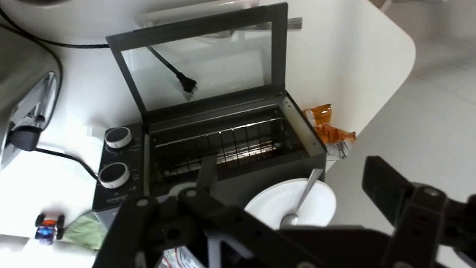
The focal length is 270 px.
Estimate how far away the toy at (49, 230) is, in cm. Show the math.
Physical size ≈ 5.6 cm
Edges: (48, 245), (50, 219)
Size in the image = sqrt((50 - 48)^2 + (245 - 219)^2) = 26 px
Depth = focal length * physical size / size in the image = 270 * 5.6 / 26 = 58.2 cm
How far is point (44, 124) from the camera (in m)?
0.471
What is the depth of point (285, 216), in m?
0.468
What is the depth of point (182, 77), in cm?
50.0
